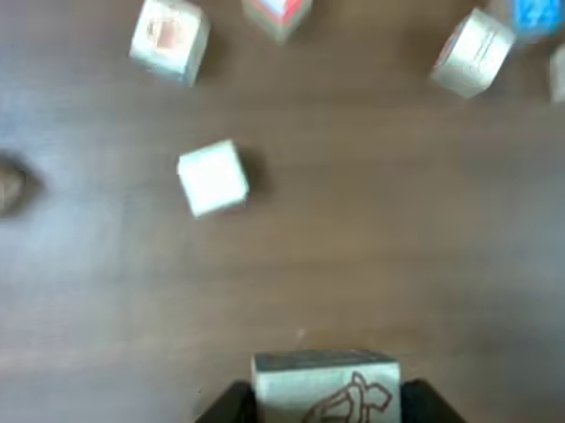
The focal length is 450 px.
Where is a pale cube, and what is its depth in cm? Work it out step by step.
Position in the image: (209, 168)
Opposite edges: (203, 149), (223, 207)
Apparent size = sqrt((223 - 203)^2 + (207 - 149)^2) = 61 px
Physical size ≈ 3.5 cm
Distance = focal length * physical size / apparent size = 450 * 3.5 / 61 = 25.8 cm
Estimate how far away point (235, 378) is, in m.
0.288
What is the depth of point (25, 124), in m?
0.260
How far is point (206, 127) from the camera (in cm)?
27.4
